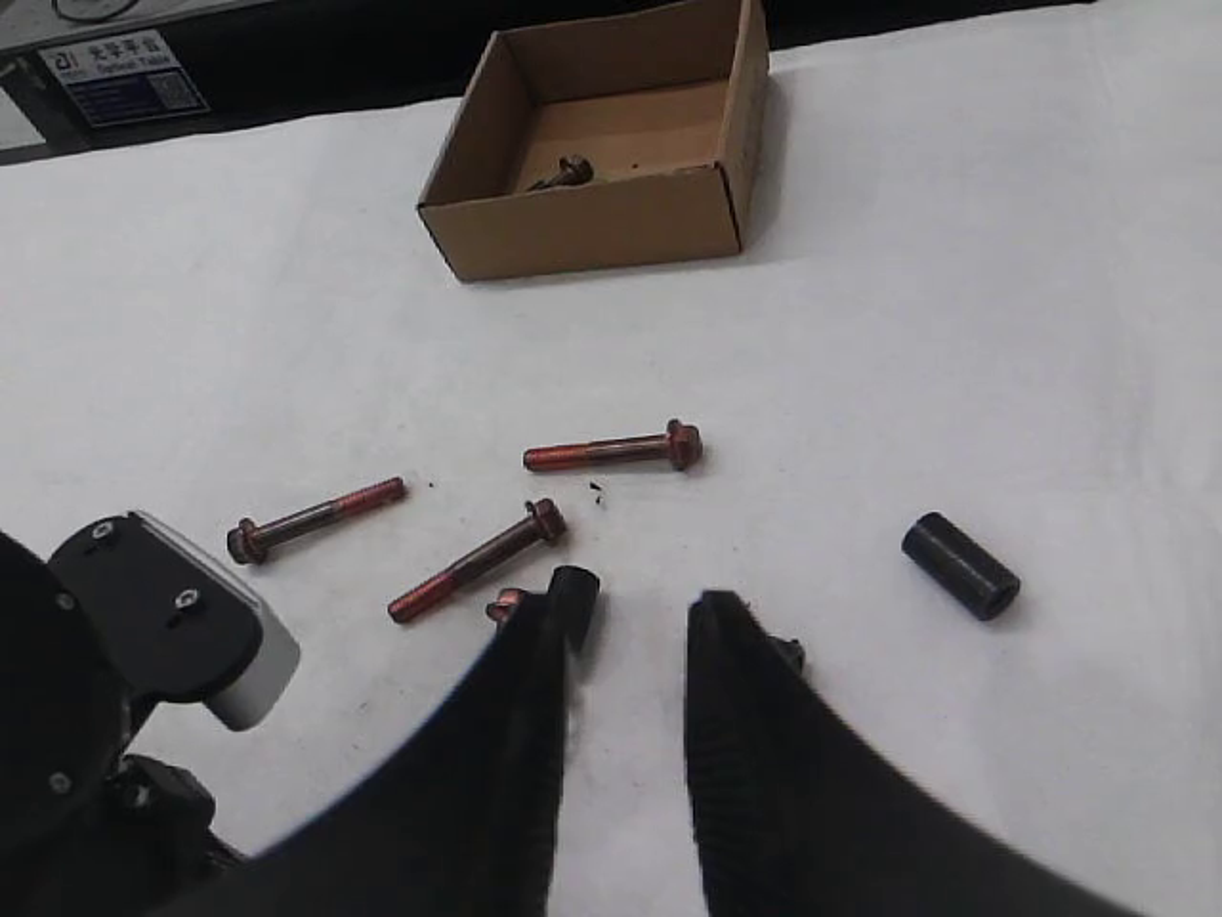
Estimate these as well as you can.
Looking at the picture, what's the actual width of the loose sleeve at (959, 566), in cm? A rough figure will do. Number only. 2
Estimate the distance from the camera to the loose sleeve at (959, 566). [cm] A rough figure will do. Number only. 30
